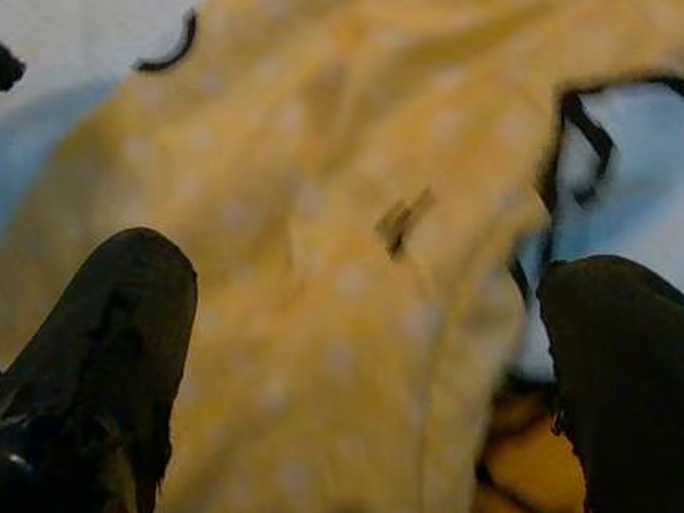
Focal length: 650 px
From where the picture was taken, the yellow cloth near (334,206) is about 24 cm away.
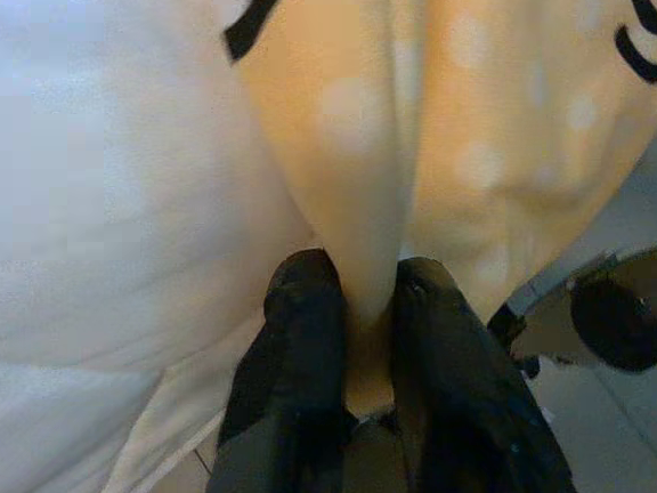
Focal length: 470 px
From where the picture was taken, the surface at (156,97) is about 9 cm away.
